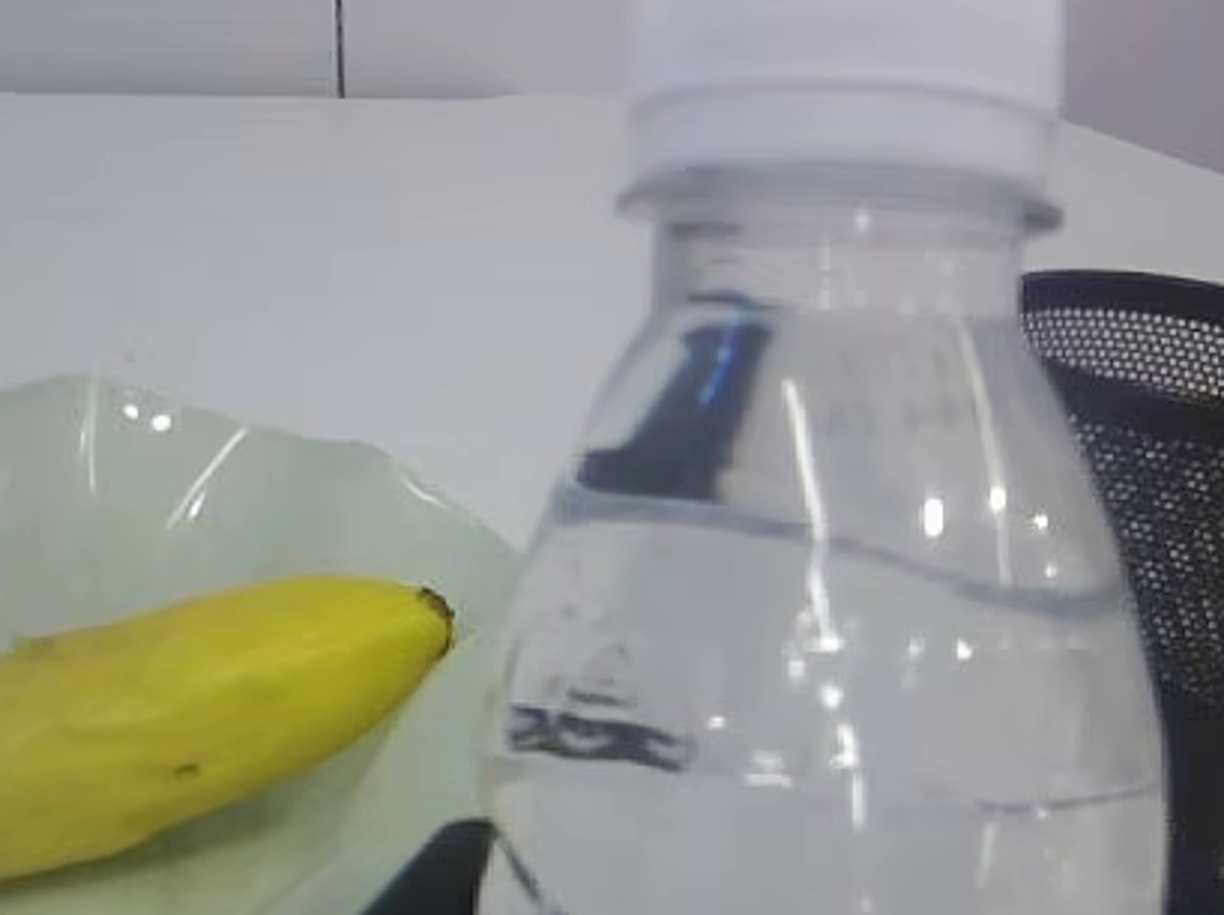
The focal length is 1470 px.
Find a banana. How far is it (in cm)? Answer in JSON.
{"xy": [34, 758], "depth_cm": 26.0}
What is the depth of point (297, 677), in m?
0.271
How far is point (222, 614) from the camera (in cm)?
27.9
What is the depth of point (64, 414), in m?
0.339
